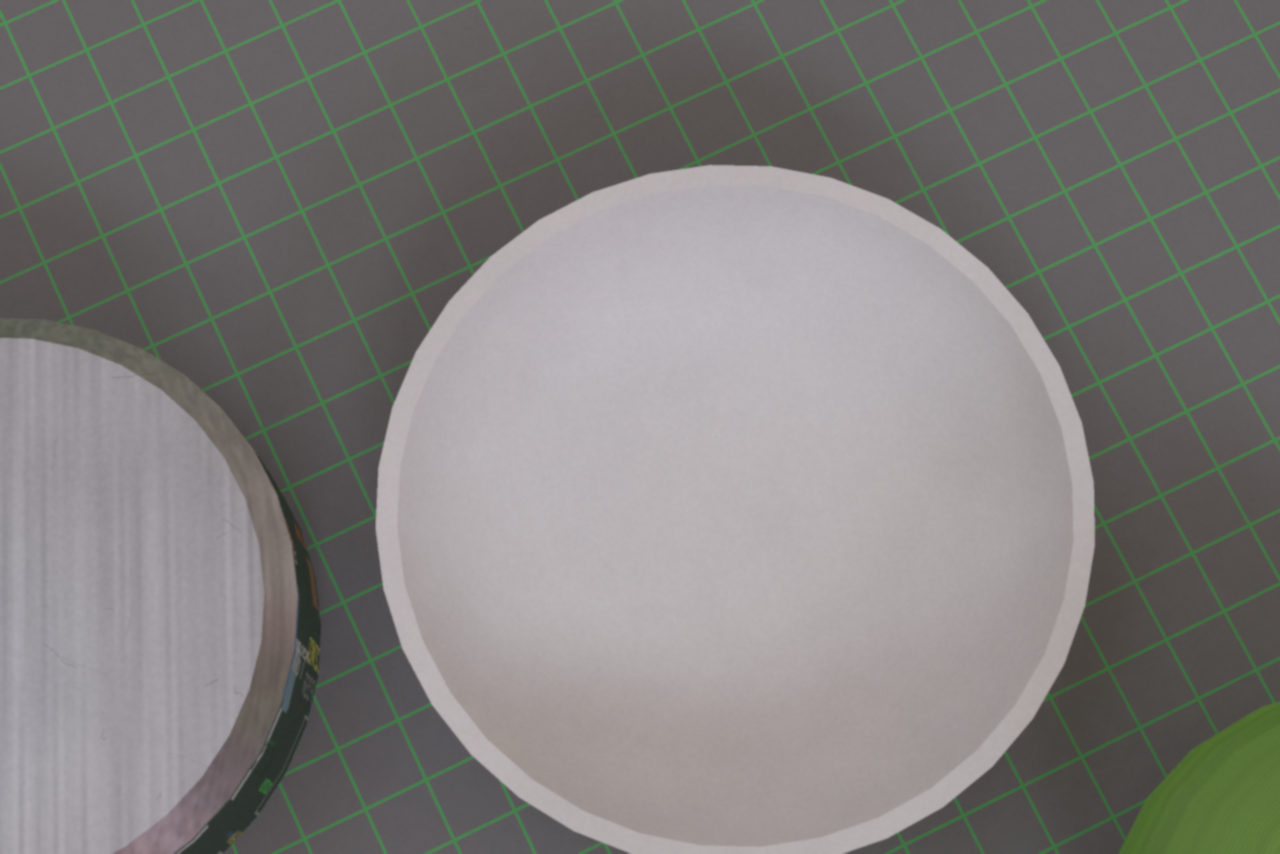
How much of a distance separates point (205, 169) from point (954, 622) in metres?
0.14

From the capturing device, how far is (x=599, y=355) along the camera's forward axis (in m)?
0.39

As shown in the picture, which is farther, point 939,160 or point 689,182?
point 939,160

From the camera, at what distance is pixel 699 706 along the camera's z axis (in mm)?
380

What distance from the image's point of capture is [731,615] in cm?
38.3

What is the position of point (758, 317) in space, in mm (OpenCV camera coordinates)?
(18, -17, 391)

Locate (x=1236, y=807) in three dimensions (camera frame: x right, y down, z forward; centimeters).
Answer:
(7.6, 4.8, 32.6)

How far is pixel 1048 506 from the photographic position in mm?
371

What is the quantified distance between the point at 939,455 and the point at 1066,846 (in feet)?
0.20

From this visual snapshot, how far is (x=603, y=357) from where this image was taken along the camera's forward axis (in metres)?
0.39

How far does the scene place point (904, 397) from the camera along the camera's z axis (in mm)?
388

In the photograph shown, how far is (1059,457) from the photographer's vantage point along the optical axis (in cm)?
36.7

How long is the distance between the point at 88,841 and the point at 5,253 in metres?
0.10

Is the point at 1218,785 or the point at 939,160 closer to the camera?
the point at 1218,785

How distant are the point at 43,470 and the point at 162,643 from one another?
30mm

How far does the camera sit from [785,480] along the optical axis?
388mm
